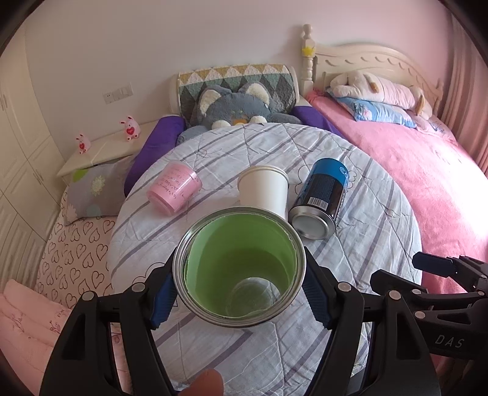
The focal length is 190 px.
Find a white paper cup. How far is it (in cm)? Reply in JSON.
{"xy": [261, 185], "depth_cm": 22.8}
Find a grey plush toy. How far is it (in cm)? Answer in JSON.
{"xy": [221, 107], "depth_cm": 83.9}
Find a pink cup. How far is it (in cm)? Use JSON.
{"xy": [178, 182], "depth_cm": 25.9}
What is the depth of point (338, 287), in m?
0.070
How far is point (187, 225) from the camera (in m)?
0.265
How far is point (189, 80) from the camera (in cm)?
87.6
